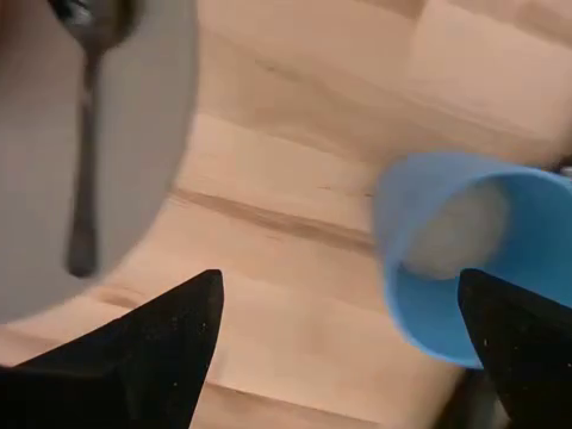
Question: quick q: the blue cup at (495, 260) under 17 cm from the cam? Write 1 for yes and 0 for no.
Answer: 0

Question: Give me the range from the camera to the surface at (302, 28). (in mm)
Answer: 201 mm.

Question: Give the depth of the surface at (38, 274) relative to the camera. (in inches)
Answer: 10.0 in.

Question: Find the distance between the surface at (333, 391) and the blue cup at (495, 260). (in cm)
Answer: 14.4 cm.

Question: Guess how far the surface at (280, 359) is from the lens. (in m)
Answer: 0.269 m.

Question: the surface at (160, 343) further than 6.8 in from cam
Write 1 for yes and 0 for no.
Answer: 0

